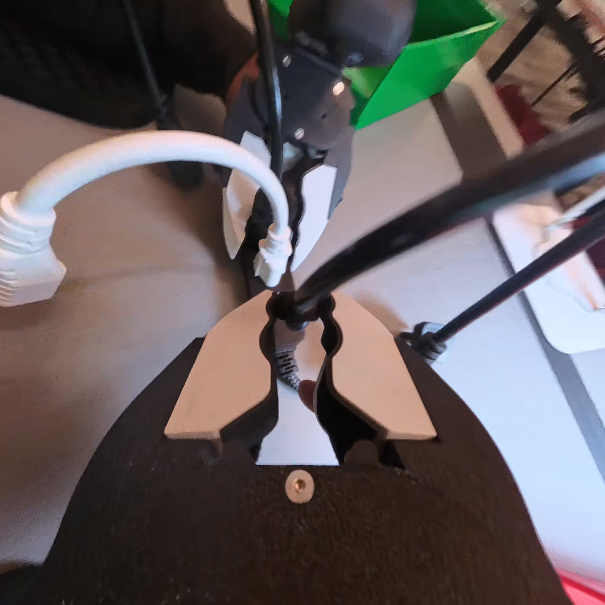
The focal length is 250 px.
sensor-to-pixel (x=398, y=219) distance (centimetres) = 6.9
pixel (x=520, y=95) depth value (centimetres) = 164.3
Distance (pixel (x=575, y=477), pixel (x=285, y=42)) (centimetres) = 46.7
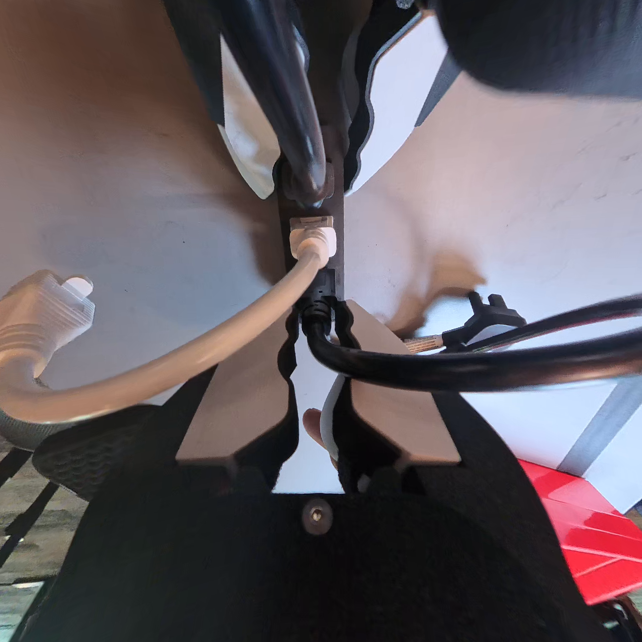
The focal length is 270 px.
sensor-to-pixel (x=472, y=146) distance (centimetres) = 16.5
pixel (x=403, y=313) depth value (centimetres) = 22.6
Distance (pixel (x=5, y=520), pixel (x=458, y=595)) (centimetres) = 289.9
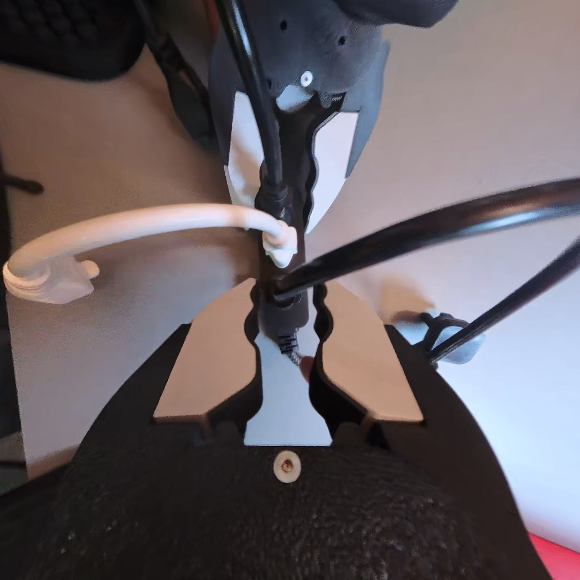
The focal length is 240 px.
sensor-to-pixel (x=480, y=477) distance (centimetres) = 5.0
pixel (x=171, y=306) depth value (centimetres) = 22.1
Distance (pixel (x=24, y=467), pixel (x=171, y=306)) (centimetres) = 26.8
